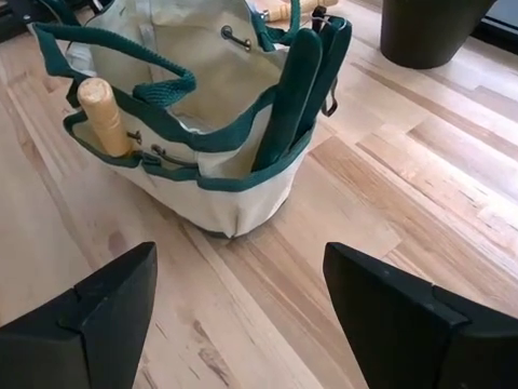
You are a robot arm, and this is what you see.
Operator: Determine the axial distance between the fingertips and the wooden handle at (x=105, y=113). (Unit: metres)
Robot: About 0.097 m
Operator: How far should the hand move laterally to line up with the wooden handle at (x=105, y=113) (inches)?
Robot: Left 2.8 in
